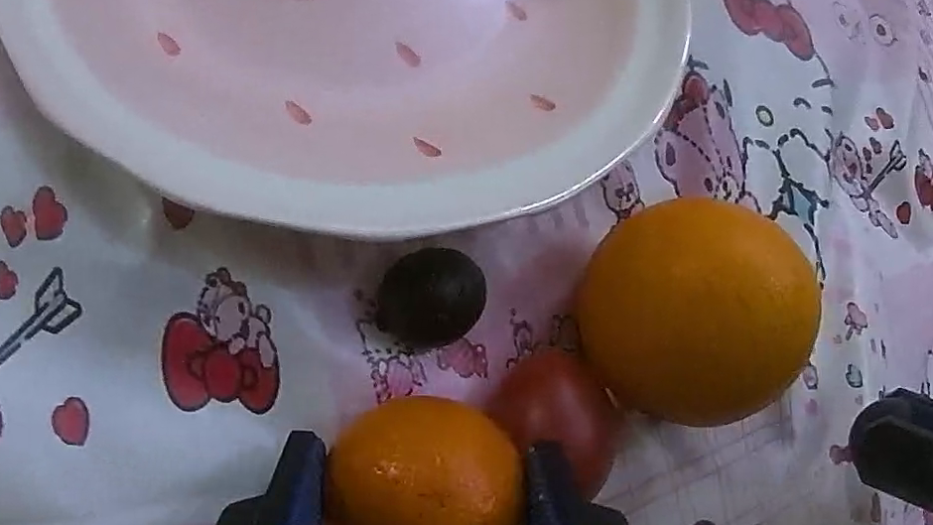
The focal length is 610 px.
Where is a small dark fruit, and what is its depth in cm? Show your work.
Pixel: (431, 297)
Opposite edges: (376, 298), (485, 298)
Apparent span = 485 − 376 = 109 px
Physical span ≈ 2.5 cm
Depth = focal length × physical span / apparent span = 610 × 2.5 / 109 = 14.0 cm
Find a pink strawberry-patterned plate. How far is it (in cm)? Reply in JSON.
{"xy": [332, 55], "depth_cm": 15.2}
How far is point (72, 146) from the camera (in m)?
0.12
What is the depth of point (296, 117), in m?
0.14
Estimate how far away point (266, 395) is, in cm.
13.2
